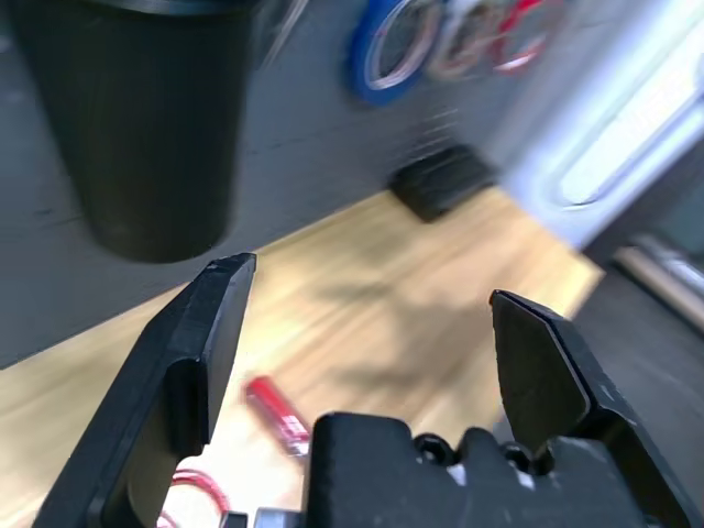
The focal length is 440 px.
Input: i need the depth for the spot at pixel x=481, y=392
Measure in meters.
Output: About 0.408 meters.
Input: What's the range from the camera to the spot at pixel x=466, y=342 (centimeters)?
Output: About 44.6 centimeters.
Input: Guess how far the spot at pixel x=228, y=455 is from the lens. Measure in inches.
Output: About 13.0 inches.
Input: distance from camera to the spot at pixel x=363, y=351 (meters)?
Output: About 0.417 meters.
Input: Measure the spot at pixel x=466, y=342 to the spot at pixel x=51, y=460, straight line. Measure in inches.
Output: About 14.4 inches.
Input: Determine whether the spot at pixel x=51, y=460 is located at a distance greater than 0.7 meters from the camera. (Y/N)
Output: N.
